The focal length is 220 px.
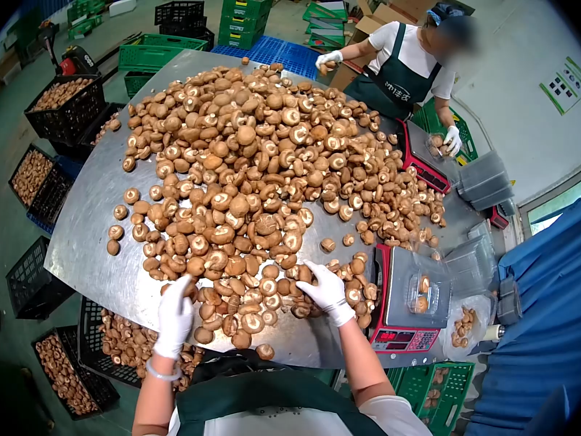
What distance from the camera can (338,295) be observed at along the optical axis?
18.00 inches

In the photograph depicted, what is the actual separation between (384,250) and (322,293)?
0.270m

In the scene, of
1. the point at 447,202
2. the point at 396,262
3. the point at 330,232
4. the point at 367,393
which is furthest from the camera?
the point at 447,202

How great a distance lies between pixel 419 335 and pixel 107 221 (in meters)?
0.991

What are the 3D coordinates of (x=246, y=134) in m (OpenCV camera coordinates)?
(-0.110, -0.209, 0.525)

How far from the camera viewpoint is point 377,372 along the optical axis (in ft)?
1.154

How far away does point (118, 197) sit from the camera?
50.4 cm

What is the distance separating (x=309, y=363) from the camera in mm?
499

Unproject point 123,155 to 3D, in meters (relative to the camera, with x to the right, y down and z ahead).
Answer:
(-0.523, -0.200, 0.543)

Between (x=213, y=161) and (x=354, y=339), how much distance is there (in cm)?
53.4

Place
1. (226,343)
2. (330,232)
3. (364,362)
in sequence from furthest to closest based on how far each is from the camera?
(330,232)
(226,343)
(364,362)

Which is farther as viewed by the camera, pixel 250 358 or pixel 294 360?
pixel 294 360

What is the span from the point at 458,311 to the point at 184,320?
0.901 meters

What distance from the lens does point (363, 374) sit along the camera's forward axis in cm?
35.0

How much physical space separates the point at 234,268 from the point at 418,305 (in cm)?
48.4

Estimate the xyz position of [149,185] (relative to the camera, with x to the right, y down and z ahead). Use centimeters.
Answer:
(-40.8, -9.7, 55.1)

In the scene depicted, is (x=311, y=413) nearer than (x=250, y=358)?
Yes

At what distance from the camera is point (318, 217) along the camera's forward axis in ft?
2.179

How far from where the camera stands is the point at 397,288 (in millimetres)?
535

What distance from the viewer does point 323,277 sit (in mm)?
471

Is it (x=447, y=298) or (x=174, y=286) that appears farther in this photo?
(x=447, y=298)

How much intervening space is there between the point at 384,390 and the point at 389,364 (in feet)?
1.003

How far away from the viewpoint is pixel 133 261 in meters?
0.469
